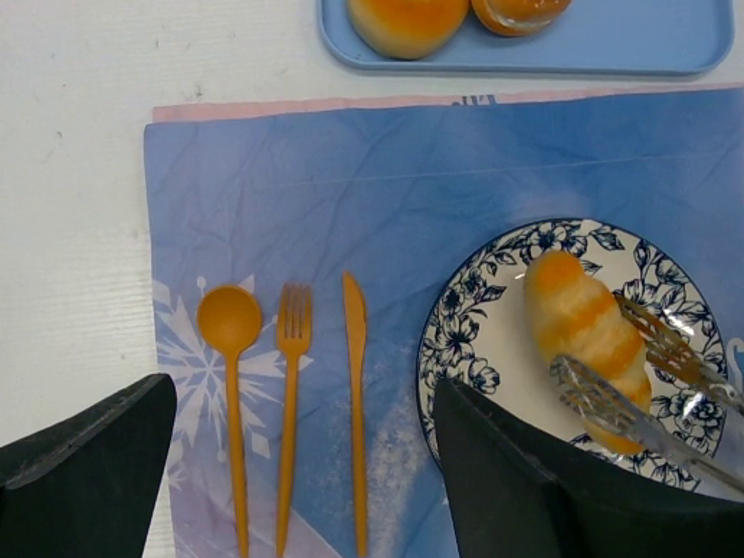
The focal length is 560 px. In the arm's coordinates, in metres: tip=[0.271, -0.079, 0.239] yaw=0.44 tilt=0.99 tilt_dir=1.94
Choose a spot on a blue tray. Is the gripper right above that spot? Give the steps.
Blue tray: pixel (633, 20)
Spot straight below the gripper: (277, 384)
Gap right in the picture ≈ 0.257 m
Gap up in the picture ≈ 0.268 m
Picture right, in the arm's axes = (cos(yaw), sin(yaw)) = (cos(0.44), sin(0.44)) = (0.905, 0.426)
Picture up, in the arm's axes = (-sin(yaw), cos(yaw)) = (-0.426, 0.905)
Move = gap right × picture right + gap up × picture up = 0.257 × (0.905, 0.426) + 0.268 × (-0.426, 0.905) = (0.118, 0.352) m
New position = tip + move = (0.271, -0.079) + (0.118, 0.352) = (0.389, 0.273) m
Distance to move = √(0.118² + 0.352²) = 0.371 m
Lined up (within 0.02 m)? 0.371 ≥ 0.02, so no
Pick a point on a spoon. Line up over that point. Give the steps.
Spoon: pixel (230, 311)
Spot straight below the gripper: (277, 384)
Gap right in the picture ≈ -0.030 m
Gap up in the picture ≈ 0.046 m
Picture right, in the arm's axes = (cos(yaw), sin(yaw)) = (cos(0.44), sin(0.44)) = (0.905, 0.426)
Picture up, in the arm's axes = (-sin(yaw), cos(yaw)) = (-0.426, 0.905)
Move = gap right × picture right + gap up × picture up = -0.030 × (0.905, 0.426) + 0.046 × (-0.426, 0.905) = (-0.047, 0.029) m
New position = tip + move = (0.271, -0.079) + (-0.047, 0.029) = (0.224, -0.050) m
Distance to move = √((-0.047)² + 0.029²) = 0.055 m
Lined up before moving (within 0.02 m)? 0.055 ≥ 0.02, so no
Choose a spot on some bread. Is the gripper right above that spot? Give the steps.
Bread: pixel (576, 318)
Spot straight below the gripper: (277, 384)
Gap right in the picture ≈ 0.178 m
Gap up in the picture ≈ 0.041 m
Picture right, in the arm's axes = (cos(yaw), sin(yaw)) = (cos(0.44), sin(0.44)) = (0.905, 0.426)
Picture up, in the arm's axes = (-sin(yaw), cos(yaw)) = (-0.426, 0.905)
Move = gap right × picture right + gap up × picture up = 0.178 × (0.905, 0.426) + 0.041 × (-0.426, 0.905) = (0.144, 0.113) m
New position = tip + move = (0.271, -0.079) + (0.144, 0.113) = (0.415, 0.034) m
Distance to move = √(0.144² + 0.113²) = 0.183 m
Lined up (within 0.02 m)? 0.183 ≥ 0.02, so no
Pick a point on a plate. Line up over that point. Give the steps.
Plate: pixel (477, 342)
Spot straight below the gripper: (277, 384)
Gap right in the picture ≈ 0.133 m
Gap up in the picture ≈ 0.029 m
Picture right, in the arm's axes = (cos(yaw), sin(yaw)) = (cos(0.44), sin(0.44)) = (0.905, 0.426)
Picture up, in the arm's axes = (-sin(yaw), cos(yaw)) = (-0.426, 0.905)
Move = gap right × picture right + gap up × picture up = 0.133 × (0.905, 0.426) + 0.029 × (-0.426, 0.905) = (0.108, 0.083) m
New position = tip + move = (0.271, -0.079) + (0.108, 0.083) = (0.379, 0.004) m
Distance to move = √(0.108² + 0.083²) = 0.136 m
Lined up before moving (within 0.02 m)? 0.136 ≥ 0.02, so no
